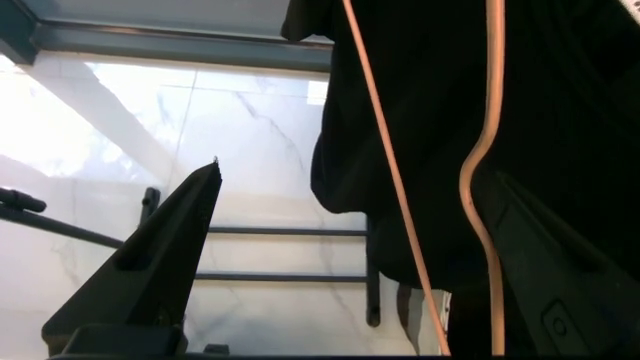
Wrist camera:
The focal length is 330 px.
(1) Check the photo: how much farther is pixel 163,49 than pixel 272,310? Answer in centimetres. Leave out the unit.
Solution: 17.9
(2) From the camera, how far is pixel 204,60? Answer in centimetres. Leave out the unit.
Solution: 119.0
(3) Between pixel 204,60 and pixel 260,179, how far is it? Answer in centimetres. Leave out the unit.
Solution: 50.2
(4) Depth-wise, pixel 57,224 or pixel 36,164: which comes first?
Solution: pixel 57,224
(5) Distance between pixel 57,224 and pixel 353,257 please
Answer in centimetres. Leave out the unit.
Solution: 77.4
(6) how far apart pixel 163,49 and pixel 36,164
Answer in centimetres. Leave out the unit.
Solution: 57.8
